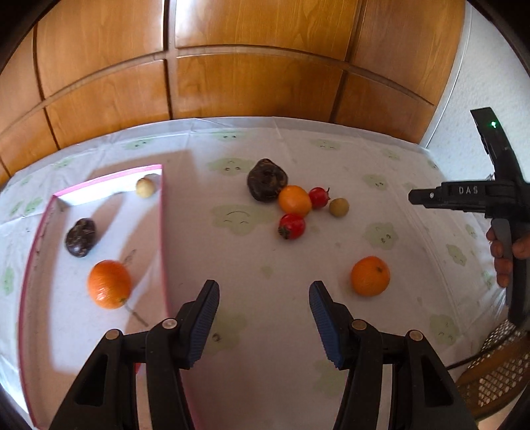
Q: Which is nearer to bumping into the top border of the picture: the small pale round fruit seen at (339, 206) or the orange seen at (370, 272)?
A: the small pale round fruit
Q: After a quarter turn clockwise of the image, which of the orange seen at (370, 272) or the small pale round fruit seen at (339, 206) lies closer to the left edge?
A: the orange
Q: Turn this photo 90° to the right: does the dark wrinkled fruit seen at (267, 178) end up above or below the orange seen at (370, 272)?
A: above
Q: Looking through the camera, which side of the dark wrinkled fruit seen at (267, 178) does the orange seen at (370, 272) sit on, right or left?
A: right
